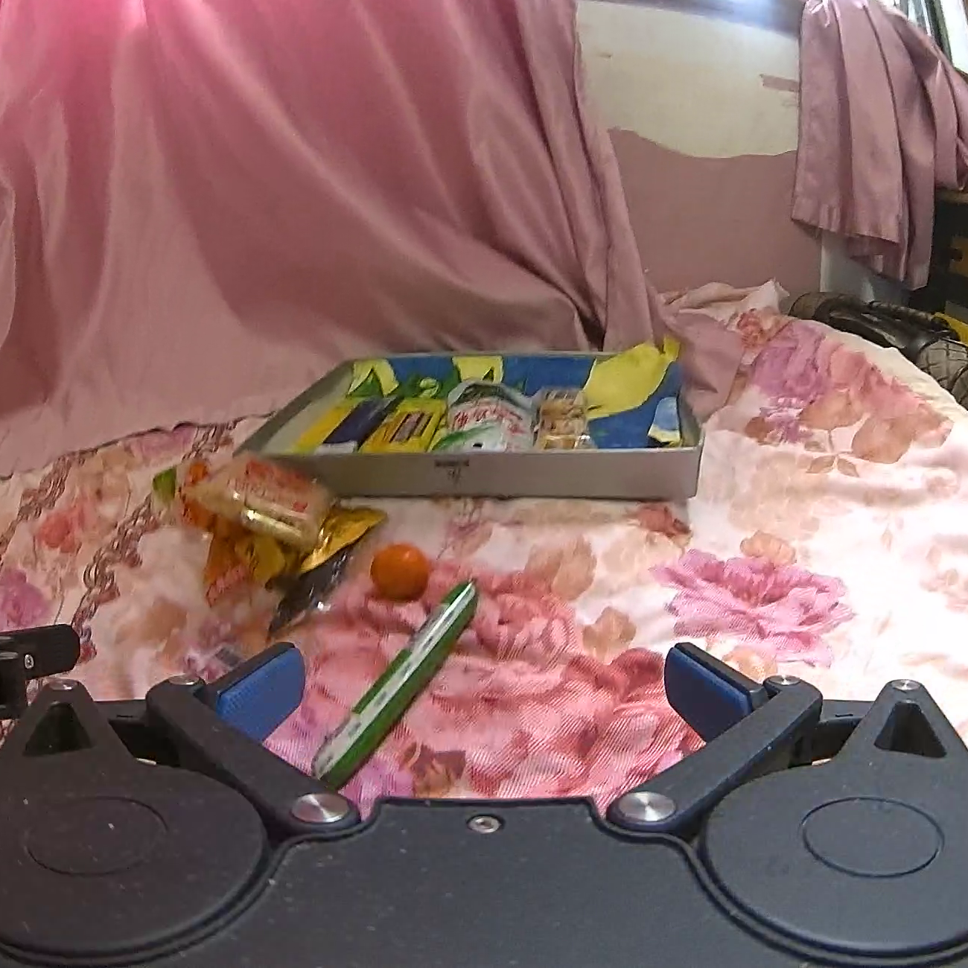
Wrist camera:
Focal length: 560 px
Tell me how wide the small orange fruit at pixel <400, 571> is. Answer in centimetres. approximately 3.4 cm
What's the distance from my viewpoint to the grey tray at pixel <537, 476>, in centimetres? approximately 36.6 cm
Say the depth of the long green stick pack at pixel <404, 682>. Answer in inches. approximately 9.9 in
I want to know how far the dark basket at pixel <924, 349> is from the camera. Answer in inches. approximately 17.2 in
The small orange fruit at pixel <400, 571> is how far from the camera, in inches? approximately 12.1 in
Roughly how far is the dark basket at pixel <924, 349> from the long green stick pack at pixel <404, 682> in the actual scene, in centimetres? approximately 59.7 cm
